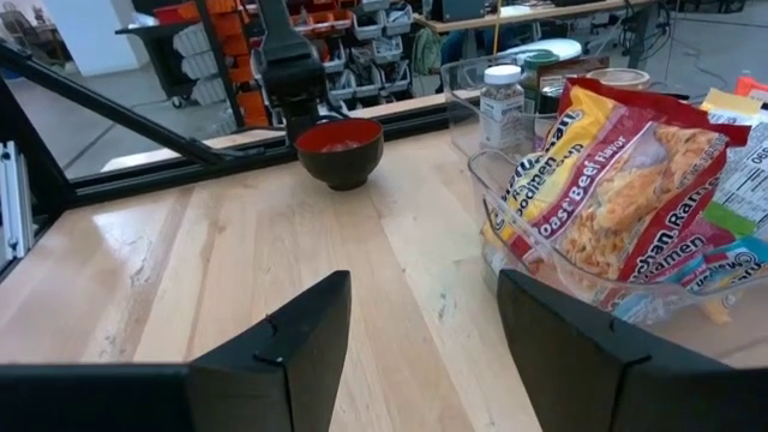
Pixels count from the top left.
Is it true that the spice jar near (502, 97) is anywhere but the left half of the image?
a) yes
b) no
a
Which side of the gripper, from the camera's view, would an incorrect description put the spice jar on, right or left?
a) right
b) left
b
